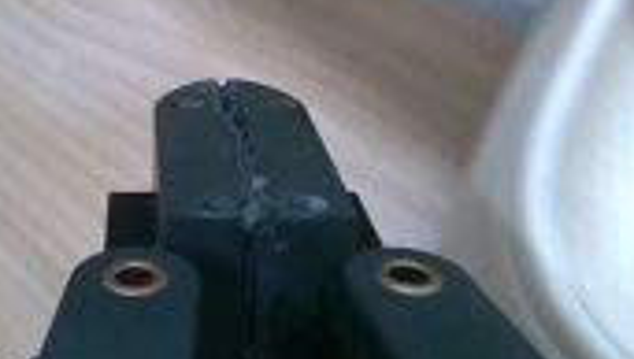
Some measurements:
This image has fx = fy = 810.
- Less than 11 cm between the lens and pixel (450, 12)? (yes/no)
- No
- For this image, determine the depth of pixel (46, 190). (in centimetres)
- 19.3 cm
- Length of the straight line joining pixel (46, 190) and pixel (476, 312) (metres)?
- 0.145 m
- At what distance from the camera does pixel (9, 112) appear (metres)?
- 0.204 m
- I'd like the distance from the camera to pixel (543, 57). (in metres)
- 0.141 m
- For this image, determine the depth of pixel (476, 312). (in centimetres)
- 7.2 cm
